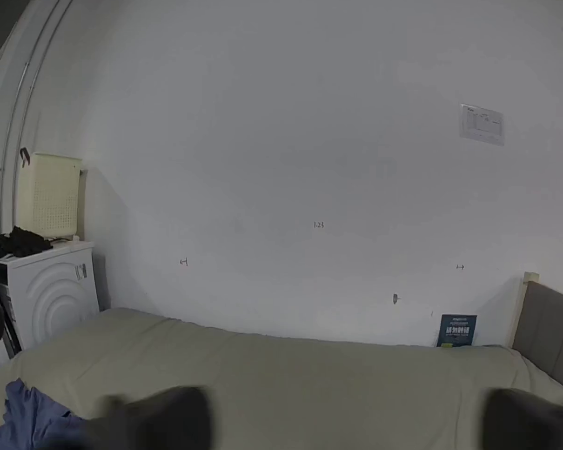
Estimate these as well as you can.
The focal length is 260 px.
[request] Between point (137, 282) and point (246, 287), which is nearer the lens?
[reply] Point (246, 287) is nearer.
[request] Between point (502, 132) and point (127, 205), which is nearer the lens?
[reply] Point (502, 132) is nearer.
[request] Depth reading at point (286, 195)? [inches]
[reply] Approximately 42.9 inches.
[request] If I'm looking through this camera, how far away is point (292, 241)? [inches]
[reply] It's 42.8 inches away.
